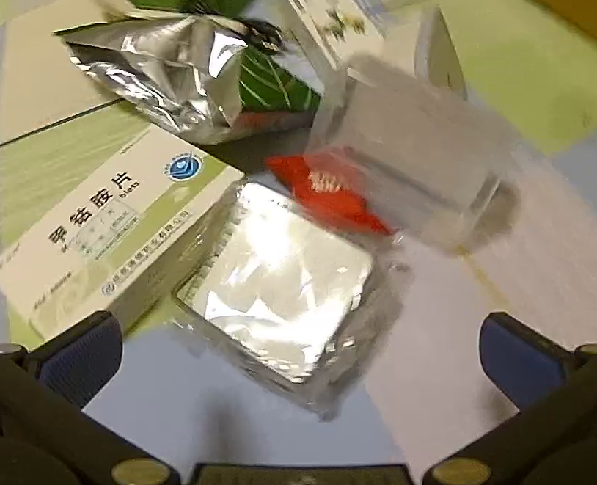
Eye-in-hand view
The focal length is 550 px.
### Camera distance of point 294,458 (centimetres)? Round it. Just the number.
21

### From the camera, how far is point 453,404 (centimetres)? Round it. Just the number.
21

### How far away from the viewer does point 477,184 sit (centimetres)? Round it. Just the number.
25

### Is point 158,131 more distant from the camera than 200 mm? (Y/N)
Y

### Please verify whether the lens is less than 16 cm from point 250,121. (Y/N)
N

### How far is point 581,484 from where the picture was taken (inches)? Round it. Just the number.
2

